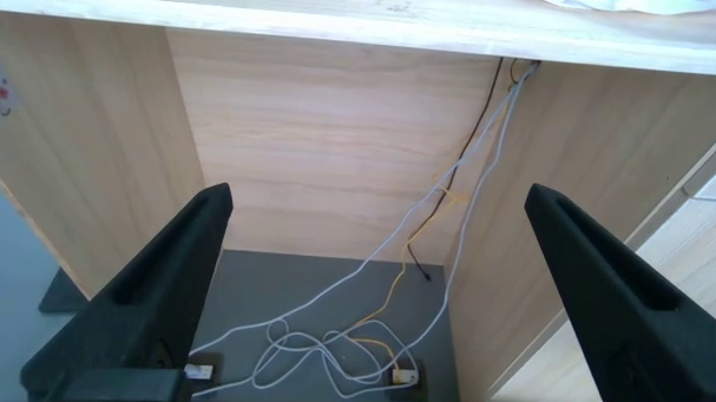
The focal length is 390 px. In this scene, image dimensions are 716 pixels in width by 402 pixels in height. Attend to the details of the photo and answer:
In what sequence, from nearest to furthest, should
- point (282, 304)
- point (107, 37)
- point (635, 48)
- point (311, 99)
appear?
point (635, 48)
point (107, 37)
point (311, 99)
point (282, 304)

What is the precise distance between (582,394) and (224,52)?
3.479ft

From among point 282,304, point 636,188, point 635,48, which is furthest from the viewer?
point 282,304

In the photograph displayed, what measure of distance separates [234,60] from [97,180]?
38.2 cm

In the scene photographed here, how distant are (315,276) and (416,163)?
52.1 centimetres

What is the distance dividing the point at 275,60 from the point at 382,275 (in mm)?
757

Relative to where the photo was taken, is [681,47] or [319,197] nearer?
[681,47]

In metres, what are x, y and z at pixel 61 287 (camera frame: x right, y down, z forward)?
(-0.891, 0.260, 1.188)

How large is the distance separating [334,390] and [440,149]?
2.326 feet

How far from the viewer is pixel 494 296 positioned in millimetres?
912

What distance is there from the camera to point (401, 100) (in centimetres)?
92.8

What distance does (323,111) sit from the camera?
955 mm

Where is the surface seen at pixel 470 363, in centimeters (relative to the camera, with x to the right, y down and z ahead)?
(29.6, 42.8, 103.5)

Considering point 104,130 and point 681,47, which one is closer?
point 681,47

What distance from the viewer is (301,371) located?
1104 millimetres

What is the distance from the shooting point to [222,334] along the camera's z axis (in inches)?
45.92

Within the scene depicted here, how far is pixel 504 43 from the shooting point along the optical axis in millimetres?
269

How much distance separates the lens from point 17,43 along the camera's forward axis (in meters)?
0.487

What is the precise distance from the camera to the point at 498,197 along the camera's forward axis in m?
0.942

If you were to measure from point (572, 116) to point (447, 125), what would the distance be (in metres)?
0.330

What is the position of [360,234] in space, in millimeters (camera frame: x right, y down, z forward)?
(11, 107, 1271)

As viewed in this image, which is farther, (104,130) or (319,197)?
(319,197)

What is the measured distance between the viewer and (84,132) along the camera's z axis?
617 millimetres
